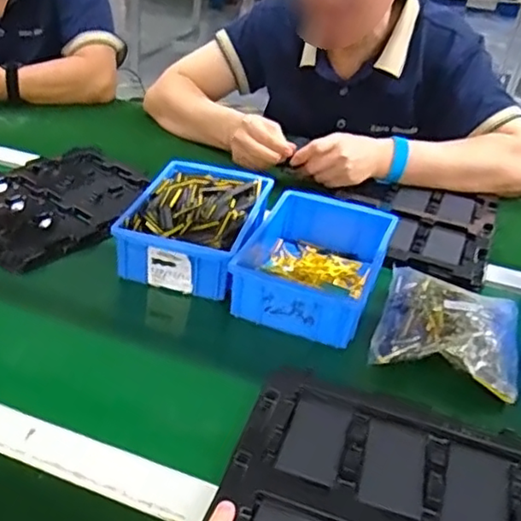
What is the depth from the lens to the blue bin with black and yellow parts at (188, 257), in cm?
74.5
